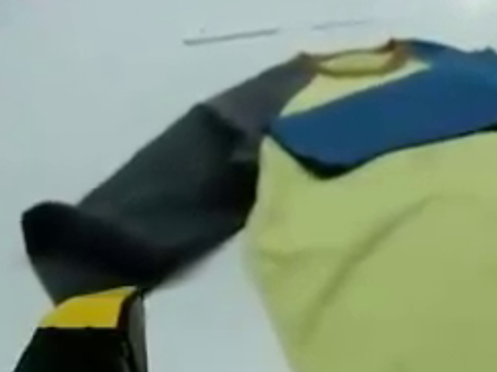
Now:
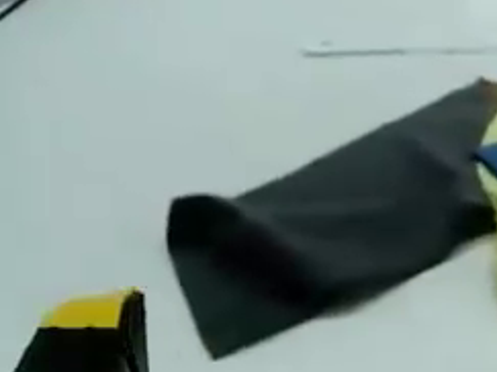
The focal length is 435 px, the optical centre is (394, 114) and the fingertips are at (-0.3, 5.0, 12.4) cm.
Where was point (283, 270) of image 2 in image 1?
[126, 258]
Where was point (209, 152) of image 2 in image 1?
[84, 150]
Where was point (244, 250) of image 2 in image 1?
[92, 246]
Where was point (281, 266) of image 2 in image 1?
[123, 254]
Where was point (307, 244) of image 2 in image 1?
[140, 229]
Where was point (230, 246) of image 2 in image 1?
[81, 245]
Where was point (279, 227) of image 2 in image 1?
[114, 219]
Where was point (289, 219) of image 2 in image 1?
[121, 210]
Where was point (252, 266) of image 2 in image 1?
[106, 258]
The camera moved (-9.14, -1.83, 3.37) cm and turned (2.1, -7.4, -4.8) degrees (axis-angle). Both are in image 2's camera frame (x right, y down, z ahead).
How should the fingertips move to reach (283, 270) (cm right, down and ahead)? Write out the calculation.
Same point in image 1: (126, 258)
Lens distortion: too large to triangulate
Depth ≈ 23.1 cm
Right of the camera ≈ -6.3 cm
Down from the camera ≈ 8.9 cm
From the fingertips = (right, down, depth) − fingertips = (-6.3, 8.9, 23.1) − (-0.3, 5.0, 12.4) = (-6.0, 3.9, 10.7) cm
Between the fingers? no
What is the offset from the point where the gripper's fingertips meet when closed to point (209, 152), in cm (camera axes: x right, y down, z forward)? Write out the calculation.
Same point in image 1: (84, 150)
Lens distortion: too large to triangulate
Depth ≈ 33.6 cm
Right of the camera ≈ -15.3 cm
Down from the camera ≈ 3.1 cm
From the fingertips = (right, down, depth) − fingertips = (-15.3, 3.1, 33.6) − (-0.3, 5.0, 12.4) = (-15.0, -1.9, 21.2) cm
Between the fingers? no
